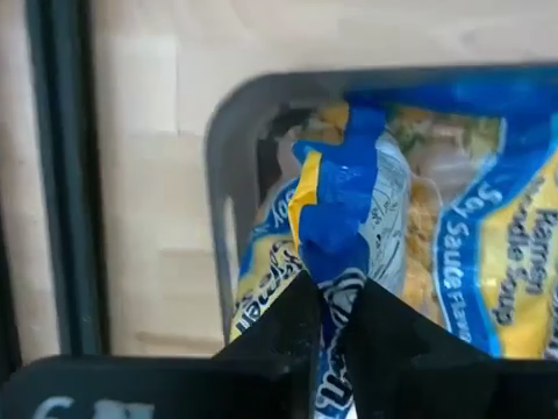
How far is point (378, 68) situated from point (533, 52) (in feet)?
0.257

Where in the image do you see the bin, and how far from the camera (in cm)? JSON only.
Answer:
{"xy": [221, 153], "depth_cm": 19.8}

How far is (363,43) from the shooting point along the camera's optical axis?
7.24 inches

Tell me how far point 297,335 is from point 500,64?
18.8 centimetres

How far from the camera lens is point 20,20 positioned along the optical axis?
17.8 cm

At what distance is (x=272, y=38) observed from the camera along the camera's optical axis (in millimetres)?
184

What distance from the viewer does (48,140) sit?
0.184 metres

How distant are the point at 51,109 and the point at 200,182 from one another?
7.6 cm

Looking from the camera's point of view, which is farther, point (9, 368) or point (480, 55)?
point (9, 368)

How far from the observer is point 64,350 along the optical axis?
8.42 inches

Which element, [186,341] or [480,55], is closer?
[480,55]

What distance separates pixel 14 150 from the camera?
0.194m

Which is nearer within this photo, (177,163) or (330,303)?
(330,303)

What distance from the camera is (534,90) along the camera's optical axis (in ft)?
0.430

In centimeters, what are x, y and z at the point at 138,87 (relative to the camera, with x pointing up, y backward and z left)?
(6.1, -19.0, 7.0)

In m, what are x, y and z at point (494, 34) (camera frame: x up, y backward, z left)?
(0.087, -0.182, -0.107)

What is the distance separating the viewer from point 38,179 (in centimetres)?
19.8

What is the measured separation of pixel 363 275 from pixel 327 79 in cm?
12.6
